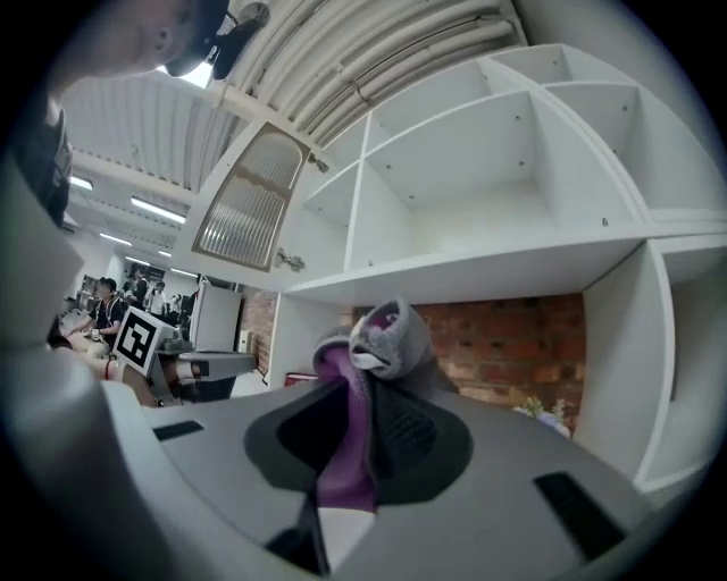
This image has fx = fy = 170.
Estimate how far from the lens the white shelf near (478, 269) is. I need it in mm.
191 mm
depth of the spot at (306, 276) relative to the spot at (470, 281), how much more
I need it in mm.
302 mm
How much distance separates the camera from the spot at (516, 369) (mm)?
306 mm
When you look at this photo, can you tell me which of the two, the spot at (385, 381) or the spot at (381, 222), is positioned farther away from the camera that took it?
the spot at (381, 222)
If you measured straight from the white shelf near (478, 269) to the spot at (470, 281) with a ruler, what would you get (mm)?
51 mm
What distance is the spot at (502, 215) from the camera at (mm)?
347 mm
Find the depth of the spot at (525, 301). I need it in mm.
326 mm
